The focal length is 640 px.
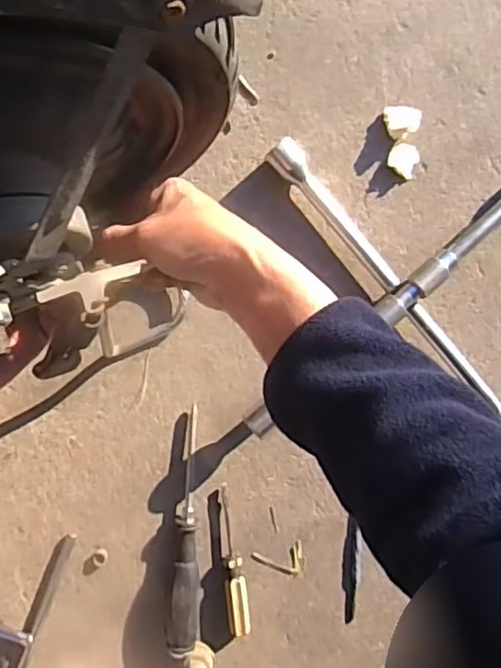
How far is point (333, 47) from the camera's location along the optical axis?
52.2 centimetres

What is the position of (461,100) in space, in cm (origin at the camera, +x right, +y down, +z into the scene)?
(17.7, -19.5, 52.3)

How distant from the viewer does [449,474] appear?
0.972ft

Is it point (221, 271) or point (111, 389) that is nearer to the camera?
point (221, 271)

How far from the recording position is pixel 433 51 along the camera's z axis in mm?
520

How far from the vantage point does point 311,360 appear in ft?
1.11

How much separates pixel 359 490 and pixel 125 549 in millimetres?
274

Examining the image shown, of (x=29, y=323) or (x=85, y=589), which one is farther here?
(x=85, y=589)

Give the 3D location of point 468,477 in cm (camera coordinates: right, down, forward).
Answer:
(10.0, 6.6, 29.3)

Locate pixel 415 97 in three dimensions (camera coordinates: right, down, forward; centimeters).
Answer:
(13.8, -19.7, 52.2)

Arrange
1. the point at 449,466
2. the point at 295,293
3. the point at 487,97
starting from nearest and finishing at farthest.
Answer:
the point at 449,466
the point at 295,293
the point at 487,97

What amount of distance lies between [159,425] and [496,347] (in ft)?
0.96

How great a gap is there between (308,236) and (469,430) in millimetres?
269

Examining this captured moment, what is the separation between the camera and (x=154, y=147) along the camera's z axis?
0.37 m

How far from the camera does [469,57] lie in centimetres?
52.0

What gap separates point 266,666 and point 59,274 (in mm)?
381

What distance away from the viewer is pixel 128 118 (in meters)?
0.33

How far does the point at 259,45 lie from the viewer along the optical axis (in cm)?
52.1

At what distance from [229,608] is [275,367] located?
0.27 meters

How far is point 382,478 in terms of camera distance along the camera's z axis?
1.027ft

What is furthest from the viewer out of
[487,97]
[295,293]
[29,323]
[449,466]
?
[487,97]

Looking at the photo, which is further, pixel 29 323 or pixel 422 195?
pixel 422 195

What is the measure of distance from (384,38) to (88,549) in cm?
48.9
